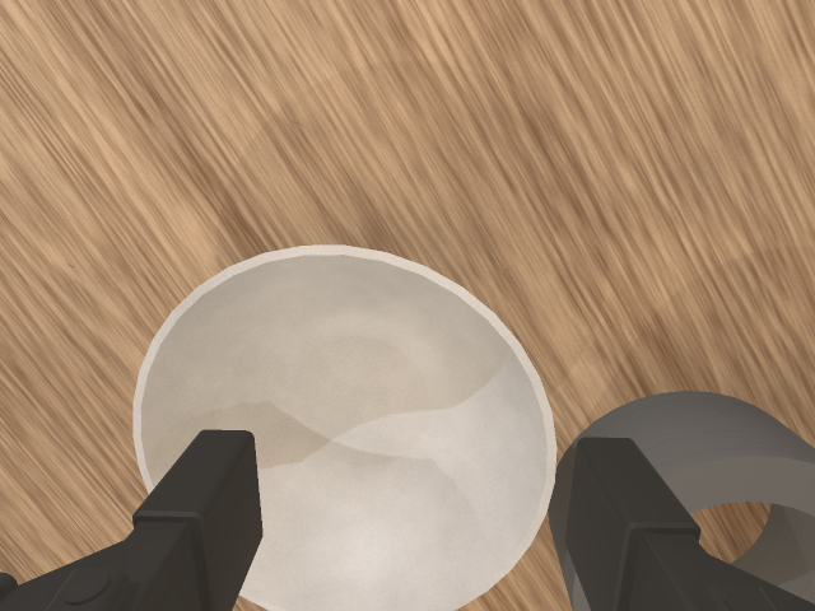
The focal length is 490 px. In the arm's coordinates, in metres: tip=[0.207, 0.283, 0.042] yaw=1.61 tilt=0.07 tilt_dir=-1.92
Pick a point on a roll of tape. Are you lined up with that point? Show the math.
Roll of tape: at (711, 471)
Where the gripper would land: (433, 333)
Gap right in the picture: about 0.090 m
Gap up in the picture: about -0.031 m
Picture right, in the arm's axes = (cos(yaw), sin(yaw)) = (cos(1.61), sin(1.61)) = (-0.039, 0.999)
Picture up, in the arm's axes = (-sin(yaw), cos(yaw)) = (-0.999, -0.039)
Move = gap right * picture right + gap up * picture up = 0.090 * (-0.039, 0.999) + (-0.031) * (-0.999, -0.039) = (0.027, 0.091) m
Goal = tip + move = (0.207, 0.283) + (0.027, 0.091) = (0.234, 0.374) m
Distance to move = sqrt(0.027^2 + 0.091^2) = 0.095 m
Lined up (within 0.02 m)? 0.095 >= 0.02, so no
